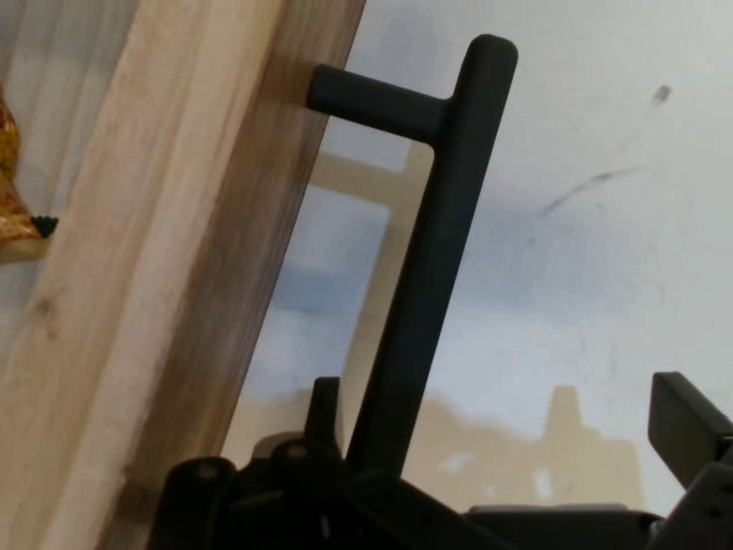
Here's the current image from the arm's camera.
Operator: Is the handle at 435,264 out past 10 centimeters from the camera?
a: Yes
b: No
Robot: a
Operator: What's the camera depth reading for the point at 146,63?
a: 5 centimeters
b: 12 centimeters
c: 25 centimeters
Robot: b
Operator: Estimate depth: the point at 692,244.
a: 12 centimeters
b: 57 centimeters
c: 26 centimeters
Robot: c
Operator: need distance the point at 442,62 to the handle at 435,264
a: 8 centimeters
b: 5 centimeters
c: 14 centimeters
Robot: c
Operator: Depth reading at the point at 533,322?
a: 26 centimeters
b: 6 centimeters
c: 13 centimeters
Robot: a
Operator: What's the depth to the point at 683,464?
a: 6 centimeters
b: 10 centimeters
c: 15 centimeters
d: 4 centimeters
Robot: c
